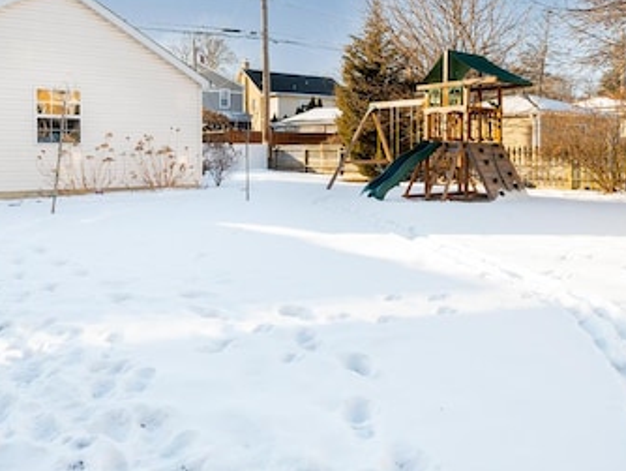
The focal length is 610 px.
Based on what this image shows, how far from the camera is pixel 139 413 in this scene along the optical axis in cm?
287

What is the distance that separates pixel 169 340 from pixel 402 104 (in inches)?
370

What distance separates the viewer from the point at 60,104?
42.2 feet

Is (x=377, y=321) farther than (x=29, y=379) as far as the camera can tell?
Yes

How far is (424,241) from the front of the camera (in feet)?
23.3

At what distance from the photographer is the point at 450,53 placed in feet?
37.0

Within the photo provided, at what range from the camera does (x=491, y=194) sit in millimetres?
11007

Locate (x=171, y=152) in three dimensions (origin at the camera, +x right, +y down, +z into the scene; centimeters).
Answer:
(-321, -196, 1433)

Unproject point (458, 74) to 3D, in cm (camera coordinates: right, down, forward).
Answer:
(284, -317, 1140)

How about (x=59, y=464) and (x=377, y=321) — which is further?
(x=377, y=321)

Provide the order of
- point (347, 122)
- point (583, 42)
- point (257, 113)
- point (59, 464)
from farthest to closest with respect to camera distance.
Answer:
point (257, 113)
point (347, 122)
point (583, 42)
point (59, 464)

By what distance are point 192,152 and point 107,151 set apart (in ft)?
6.43

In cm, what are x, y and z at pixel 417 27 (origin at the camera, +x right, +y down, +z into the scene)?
(369, -743, 2070)

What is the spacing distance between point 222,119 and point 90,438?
25348 millimetres

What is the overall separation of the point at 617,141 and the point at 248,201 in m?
8.35

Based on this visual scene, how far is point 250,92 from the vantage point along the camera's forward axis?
45.1 metres

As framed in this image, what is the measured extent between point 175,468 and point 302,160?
21927 millimetres

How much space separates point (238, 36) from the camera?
29.0m

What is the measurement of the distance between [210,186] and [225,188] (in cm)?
61

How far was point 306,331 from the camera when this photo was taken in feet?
12.7

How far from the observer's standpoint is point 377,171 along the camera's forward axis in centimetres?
1889

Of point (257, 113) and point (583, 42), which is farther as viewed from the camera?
point (257, 113)

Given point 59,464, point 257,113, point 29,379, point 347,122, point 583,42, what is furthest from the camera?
point 257,113
